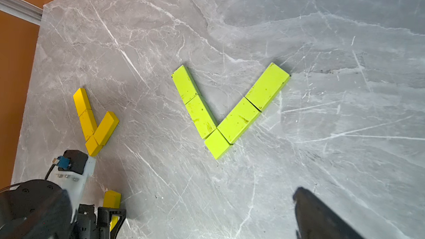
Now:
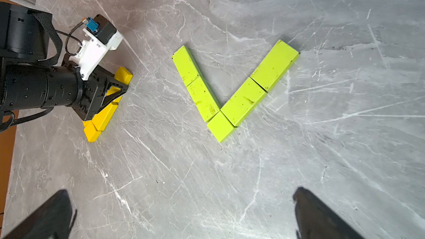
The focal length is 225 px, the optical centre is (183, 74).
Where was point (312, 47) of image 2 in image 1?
[302, 70]
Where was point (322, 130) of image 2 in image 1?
[312, 149]
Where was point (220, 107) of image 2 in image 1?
[217, 124]
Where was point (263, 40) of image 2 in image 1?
[257, 62]
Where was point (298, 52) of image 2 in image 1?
[289, 75]
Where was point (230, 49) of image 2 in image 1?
[227, 69]
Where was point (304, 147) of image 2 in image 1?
[296, 165]
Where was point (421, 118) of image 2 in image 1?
[401, 139]
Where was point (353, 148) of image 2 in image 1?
[341, 166]
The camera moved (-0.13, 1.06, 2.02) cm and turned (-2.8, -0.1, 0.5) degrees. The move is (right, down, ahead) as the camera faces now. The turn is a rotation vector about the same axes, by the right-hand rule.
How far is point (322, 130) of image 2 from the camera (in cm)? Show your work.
Same point in image 1: (312, 149)
Lens distortion: small, but non-square pixels can throw off triangulation
Depth by eye ≈ 26.7 cm
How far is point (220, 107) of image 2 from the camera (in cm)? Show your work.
Same point in image 1: (217, 124)
Lens distortion: small
Corrected for the turn = (217, 124) rotated by (2.8, 0.1, -0.5) degrees = (217, 112)
Parallax in y = 112 - 107 = 5 px, too small to triangulate
Depth by eye ≈ 33.5 cm
